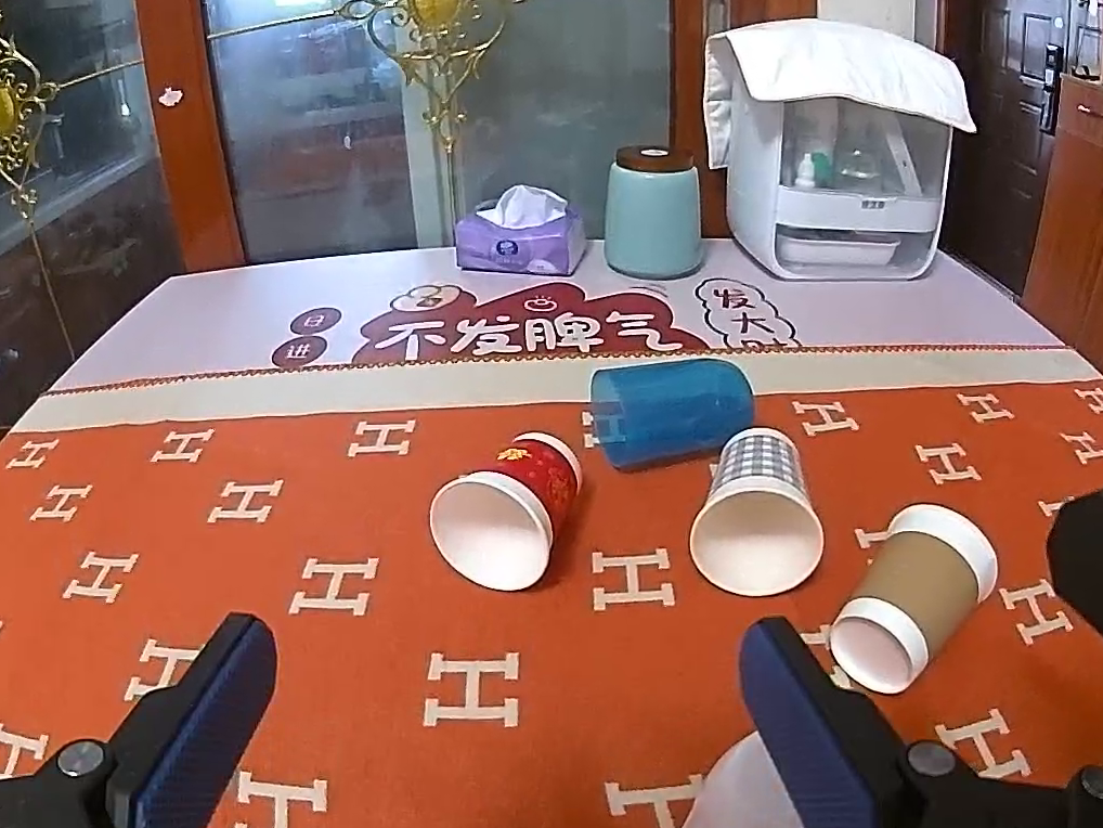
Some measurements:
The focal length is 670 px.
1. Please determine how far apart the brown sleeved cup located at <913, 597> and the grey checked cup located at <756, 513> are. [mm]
99 millimetres
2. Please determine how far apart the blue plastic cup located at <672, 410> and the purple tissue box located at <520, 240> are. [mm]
378 millimetres
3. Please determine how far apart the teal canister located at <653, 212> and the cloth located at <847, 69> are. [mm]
280 millimetres
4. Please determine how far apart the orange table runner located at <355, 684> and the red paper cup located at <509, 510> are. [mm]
126 millimetres
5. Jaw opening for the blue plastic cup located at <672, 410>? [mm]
69 millimetres
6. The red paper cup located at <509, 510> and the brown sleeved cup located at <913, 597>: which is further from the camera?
the red paper cup
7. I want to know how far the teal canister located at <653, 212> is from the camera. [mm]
697 millimetres
